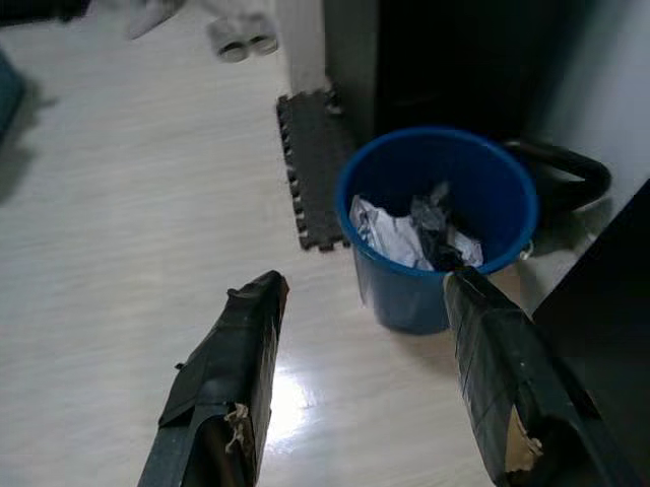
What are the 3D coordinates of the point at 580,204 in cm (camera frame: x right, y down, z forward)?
(46.2, -6.3, 74.8)

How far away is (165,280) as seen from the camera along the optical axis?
0.872m

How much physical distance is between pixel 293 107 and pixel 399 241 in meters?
0.617

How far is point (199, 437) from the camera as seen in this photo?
0.197ft

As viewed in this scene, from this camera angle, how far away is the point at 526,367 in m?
0.067

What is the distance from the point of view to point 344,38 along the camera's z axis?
2.778 ft

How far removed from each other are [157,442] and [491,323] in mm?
64

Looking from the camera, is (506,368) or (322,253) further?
(322,253)

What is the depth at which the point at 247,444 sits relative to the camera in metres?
0.065

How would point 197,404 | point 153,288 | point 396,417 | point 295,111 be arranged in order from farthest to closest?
point 295,111 → point 153,288 → point 396,417 → point 197,404

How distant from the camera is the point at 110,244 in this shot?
0.934m

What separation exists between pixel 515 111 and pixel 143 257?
2.745ft

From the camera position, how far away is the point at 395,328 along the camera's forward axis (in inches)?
30.57

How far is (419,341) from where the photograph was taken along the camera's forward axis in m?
0.770

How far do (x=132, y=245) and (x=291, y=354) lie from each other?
1.510ft

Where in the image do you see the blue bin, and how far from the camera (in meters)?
[438,218], 0.708 meters

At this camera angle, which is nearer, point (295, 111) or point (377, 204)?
point (377, 204)

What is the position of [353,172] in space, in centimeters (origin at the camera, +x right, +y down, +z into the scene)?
(4.4, -10.7, 66.5)
